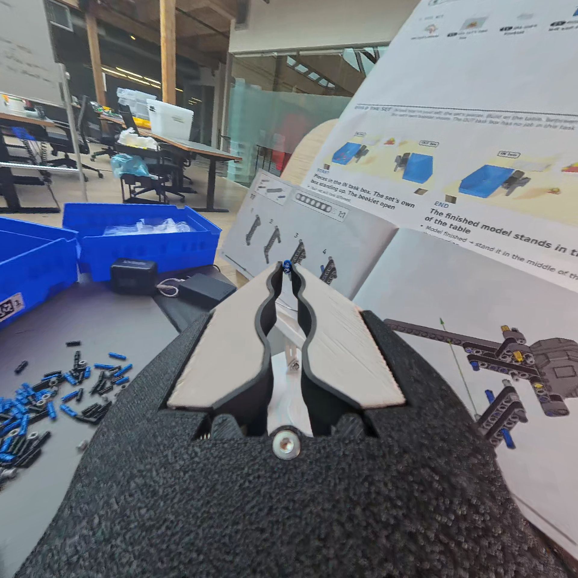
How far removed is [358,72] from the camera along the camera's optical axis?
147.74 inches

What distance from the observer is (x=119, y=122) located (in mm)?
4222

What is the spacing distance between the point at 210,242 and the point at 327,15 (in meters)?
4.61

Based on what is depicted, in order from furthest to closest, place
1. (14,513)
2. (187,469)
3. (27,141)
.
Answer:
(27,141), (14,513), (187,469)

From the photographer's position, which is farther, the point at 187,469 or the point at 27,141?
the point at 27,141

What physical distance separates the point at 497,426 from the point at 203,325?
0.611ft

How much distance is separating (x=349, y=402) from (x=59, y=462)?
338mm

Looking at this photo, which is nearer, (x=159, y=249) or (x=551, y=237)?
(x=551, y=237)

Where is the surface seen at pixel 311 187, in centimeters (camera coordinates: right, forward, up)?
(2.6, 27.6, 11.5)

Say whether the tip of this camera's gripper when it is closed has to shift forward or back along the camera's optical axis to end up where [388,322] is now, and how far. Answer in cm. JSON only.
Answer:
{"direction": "forward", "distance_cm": 4.2}

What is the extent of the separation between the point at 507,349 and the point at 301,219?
0.678 feet

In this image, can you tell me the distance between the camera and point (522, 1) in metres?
0.21

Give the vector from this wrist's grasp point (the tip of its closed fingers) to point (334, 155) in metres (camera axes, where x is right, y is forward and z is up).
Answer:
(0.051, 0.115, 0.133)

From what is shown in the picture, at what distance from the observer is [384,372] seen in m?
0.07

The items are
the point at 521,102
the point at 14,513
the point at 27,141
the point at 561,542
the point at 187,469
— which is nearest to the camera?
the point at 187,469

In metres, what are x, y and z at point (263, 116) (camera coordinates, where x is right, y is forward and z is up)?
(-0.519, 4.945, 3.514)

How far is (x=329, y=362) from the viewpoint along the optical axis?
0.07 meters

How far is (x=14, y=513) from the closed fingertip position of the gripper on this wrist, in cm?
31.9

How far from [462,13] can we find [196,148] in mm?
3289

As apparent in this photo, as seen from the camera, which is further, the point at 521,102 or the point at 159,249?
the point at 159,249

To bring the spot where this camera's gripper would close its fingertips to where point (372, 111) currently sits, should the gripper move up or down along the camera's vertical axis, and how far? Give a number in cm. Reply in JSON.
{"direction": "up", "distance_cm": 17.2}

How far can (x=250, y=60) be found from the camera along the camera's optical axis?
4910mm

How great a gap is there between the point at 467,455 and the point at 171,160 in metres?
3.99

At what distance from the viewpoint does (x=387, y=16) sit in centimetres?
284.4

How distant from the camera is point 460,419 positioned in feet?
0.20

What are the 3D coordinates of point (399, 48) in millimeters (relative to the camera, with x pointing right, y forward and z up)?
(120, 262, 260)

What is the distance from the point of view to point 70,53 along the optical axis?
4.85 meters
